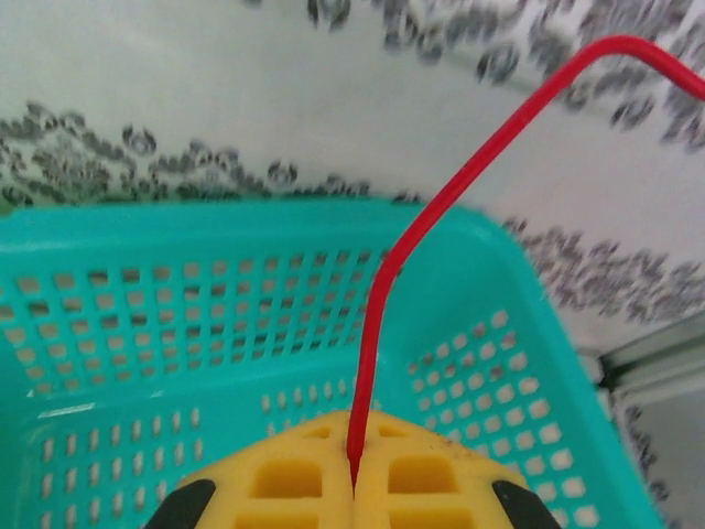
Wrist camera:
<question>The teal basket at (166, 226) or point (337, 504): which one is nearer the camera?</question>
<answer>point (337, 504)</answer>
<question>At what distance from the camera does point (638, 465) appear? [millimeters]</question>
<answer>approximately 333 millimeters</answer>
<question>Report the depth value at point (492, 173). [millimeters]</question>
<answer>approximately 191 millimeters</answer>
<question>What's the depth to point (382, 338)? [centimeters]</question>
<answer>approximately 25.6 centimeters</answer>
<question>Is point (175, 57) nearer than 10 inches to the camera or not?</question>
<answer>yes</answer>
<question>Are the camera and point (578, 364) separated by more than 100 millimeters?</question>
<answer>yes</answer>
